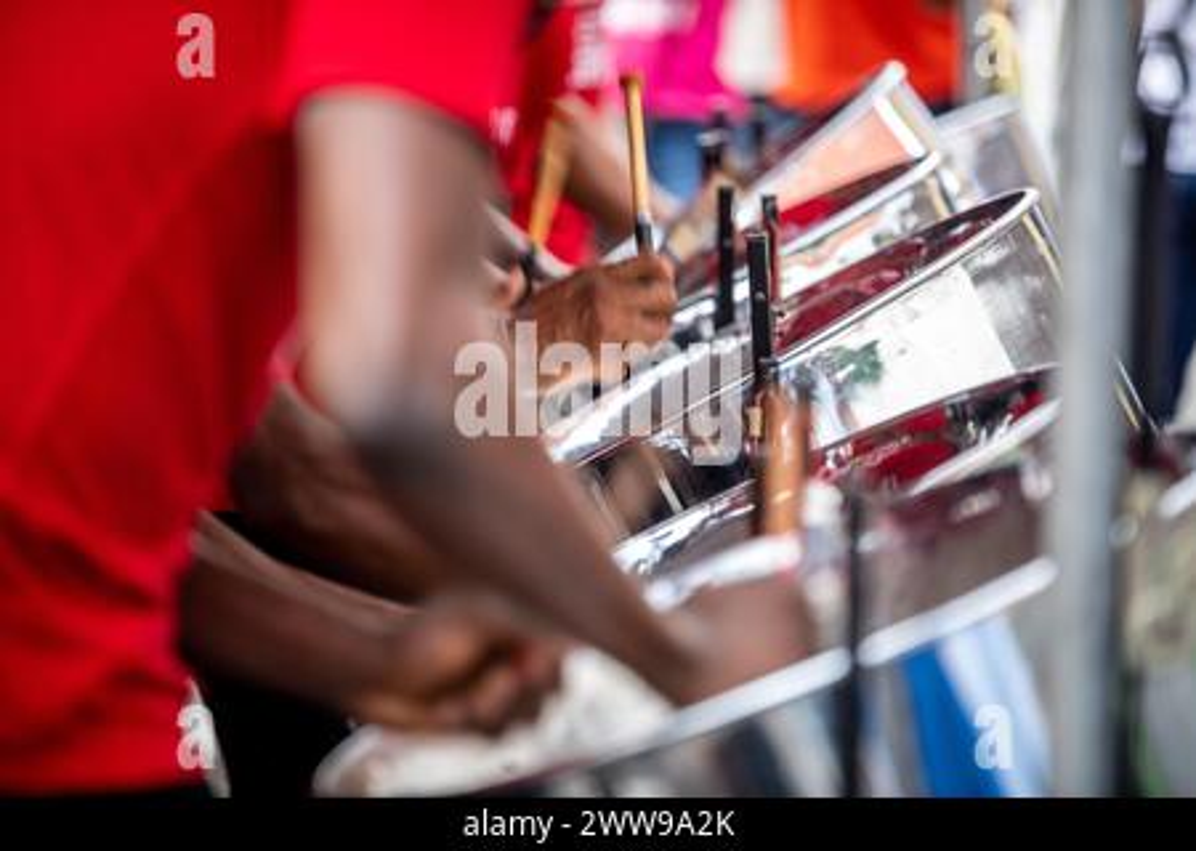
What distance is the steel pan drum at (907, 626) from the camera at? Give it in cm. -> 279.6
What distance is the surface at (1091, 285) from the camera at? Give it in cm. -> 274.2
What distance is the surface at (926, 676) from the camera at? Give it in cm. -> 279.7
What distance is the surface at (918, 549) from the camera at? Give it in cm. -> 281.1
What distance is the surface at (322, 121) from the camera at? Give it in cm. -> 252.1
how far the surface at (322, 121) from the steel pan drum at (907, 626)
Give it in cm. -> 54.9
